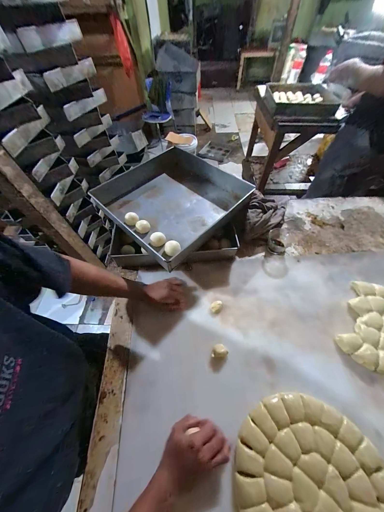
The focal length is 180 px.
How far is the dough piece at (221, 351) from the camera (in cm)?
47.1
